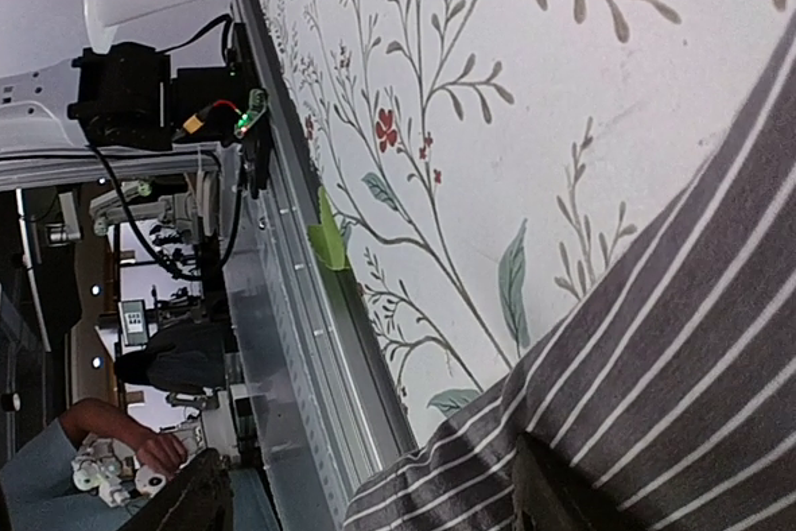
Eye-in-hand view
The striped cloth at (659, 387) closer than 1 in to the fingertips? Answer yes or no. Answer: No.
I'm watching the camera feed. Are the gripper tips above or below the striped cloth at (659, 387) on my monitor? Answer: Below.
